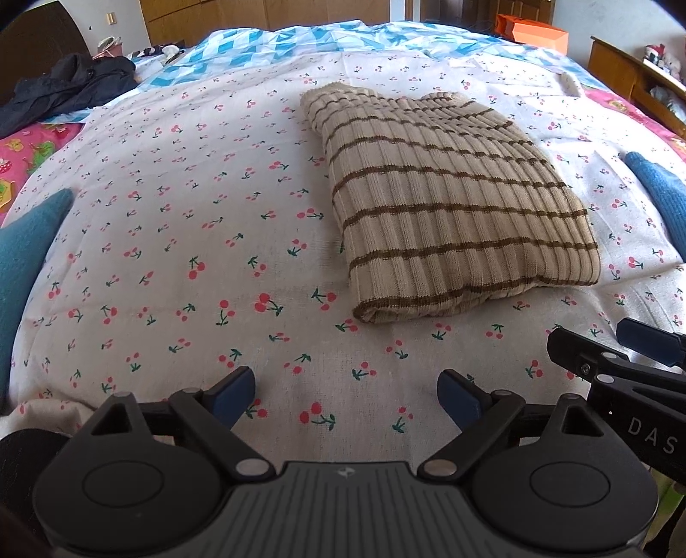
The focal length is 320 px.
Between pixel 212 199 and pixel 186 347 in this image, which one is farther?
pixel 212 199

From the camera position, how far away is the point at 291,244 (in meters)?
0.211

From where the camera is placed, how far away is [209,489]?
5.0 cm

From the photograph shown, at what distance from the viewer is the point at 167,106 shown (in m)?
0.426

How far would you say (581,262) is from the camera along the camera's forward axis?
169mm

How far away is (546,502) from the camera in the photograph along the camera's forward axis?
4.2 cm

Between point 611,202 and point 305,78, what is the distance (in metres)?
0.430

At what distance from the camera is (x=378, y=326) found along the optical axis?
17.7cm

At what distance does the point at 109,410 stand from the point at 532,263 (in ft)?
0.679

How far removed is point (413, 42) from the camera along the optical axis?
0.599 m

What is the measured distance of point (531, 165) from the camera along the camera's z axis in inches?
7.84

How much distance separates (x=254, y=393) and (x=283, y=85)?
1.396ft

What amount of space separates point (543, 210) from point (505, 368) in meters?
0.112

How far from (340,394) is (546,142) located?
0.356m

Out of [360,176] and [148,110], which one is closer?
[360,176]

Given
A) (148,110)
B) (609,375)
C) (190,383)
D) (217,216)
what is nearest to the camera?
(609,375)

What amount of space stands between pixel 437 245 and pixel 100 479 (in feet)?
0.577

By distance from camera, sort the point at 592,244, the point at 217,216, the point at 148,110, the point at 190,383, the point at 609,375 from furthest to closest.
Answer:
1. the point at 148,110
2. the point at 217,216
3. the point at 592,244
4. the point at 190,383
5. the point at 609,375

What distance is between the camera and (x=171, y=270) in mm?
210

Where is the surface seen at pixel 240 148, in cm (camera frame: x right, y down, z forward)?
(-11.1, -15.8, 30.0)

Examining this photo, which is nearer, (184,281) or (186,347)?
(186,347)

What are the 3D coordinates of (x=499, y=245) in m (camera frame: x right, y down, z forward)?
(0.090, -0.031, 0.170)

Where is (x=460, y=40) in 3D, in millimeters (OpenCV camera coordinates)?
(290, -648, 571)
